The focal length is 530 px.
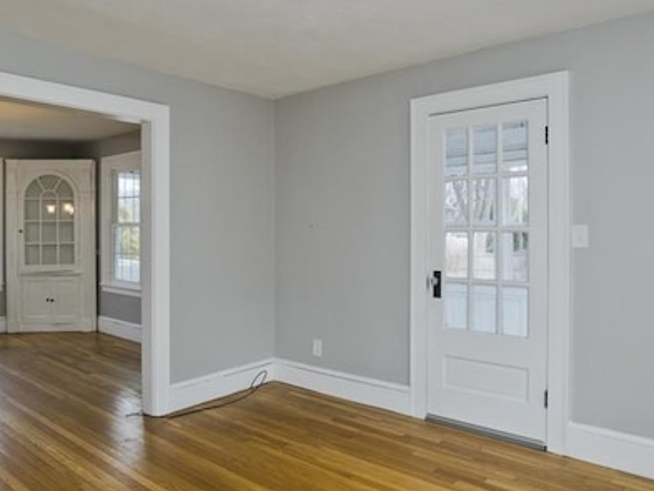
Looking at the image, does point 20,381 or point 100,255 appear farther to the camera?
point 100,255

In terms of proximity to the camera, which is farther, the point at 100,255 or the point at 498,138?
the point at 100,255

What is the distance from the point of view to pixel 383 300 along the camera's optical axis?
4.16 meters

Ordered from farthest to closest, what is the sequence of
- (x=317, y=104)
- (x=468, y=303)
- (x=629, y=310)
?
(x=317, y=104) → (x=468, y=303) → (x=629, y=310)

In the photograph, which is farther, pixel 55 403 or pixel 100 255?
pixel 100 255

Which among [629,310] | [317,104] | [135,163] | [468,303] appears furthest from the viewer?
[135,163]

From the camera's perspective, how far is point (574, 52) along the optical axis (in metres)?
3.23

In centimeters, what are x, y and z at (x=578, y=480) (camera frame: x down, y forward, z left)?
(128, 297, -137)

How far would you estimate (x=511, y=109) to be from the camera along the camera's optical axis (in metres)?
3.46

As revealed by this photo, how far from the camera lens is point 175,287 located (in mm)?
4085

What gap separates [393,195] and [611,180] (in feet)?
4.89

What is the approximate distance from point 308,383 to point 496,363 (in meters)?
1.72

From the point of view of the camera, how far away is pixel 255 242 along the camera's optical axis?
474cm

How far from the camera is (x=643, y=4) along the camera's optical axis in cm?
288

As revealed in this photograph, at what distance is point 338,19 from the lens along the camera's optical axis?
3.01 meters

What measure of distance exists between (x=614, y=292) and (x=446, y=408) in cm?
139

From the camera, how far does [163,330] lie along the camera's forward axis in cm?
397

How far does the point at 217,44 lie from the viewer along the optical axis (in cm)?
337

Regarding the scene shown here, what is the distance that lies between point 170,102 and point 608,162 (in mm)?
3035

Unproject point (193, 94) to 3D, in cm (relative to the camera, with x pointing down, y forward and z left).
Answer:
(-121, 418, 106)

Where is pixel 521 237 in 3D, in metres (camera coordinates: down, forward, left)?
(-0.06, 3.46, -1.25)

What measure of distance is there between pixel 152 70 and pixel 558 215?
2994 millimetres

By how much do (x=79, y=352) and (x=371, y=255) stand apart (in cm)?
373
